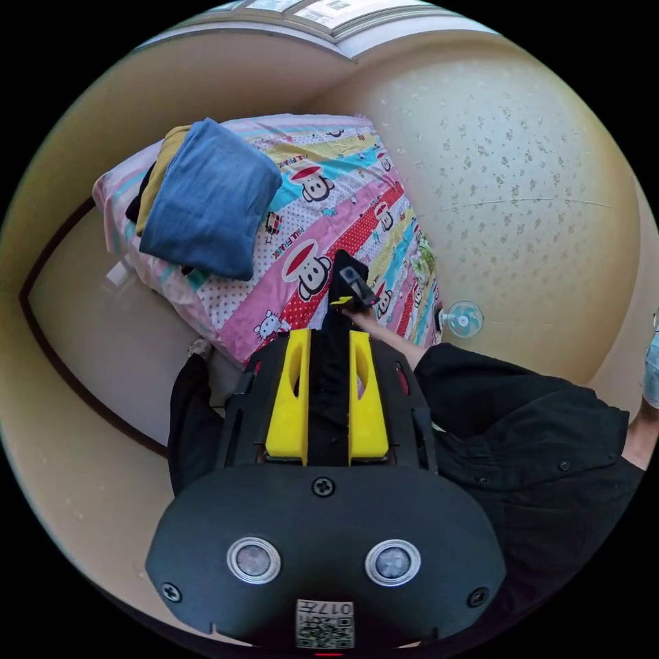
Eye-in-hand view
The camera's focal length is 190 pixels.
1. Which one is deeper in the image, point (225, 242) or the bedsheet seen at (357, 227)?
The bedsheet seen at (357, 227).
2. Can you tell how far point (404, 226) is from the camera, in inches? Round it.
Approximately 40 in.
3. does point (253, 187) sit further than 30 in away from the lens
No.
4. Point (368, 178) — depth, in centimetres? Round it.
Approximately 74 cm.
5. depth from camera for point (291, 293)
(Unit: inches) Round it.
Approximately 19 in.
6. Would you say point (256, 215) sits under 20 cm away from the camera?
No.
